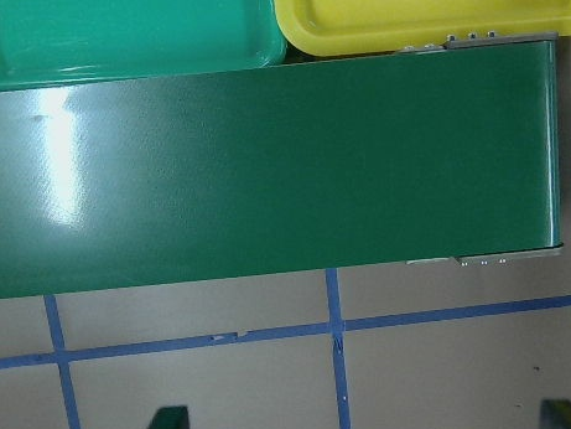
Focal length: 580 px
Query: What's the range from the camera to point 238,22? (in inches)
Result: Roughly 18.4 in from the viewpoint.
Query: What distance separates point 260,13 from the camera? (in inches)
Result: About 18.1 in.
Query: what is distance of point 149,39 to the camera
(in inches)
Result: It's 18.6 in away.
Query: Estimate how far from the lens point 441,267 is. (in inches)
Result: Point 441,267 sits about 19.6 in away.
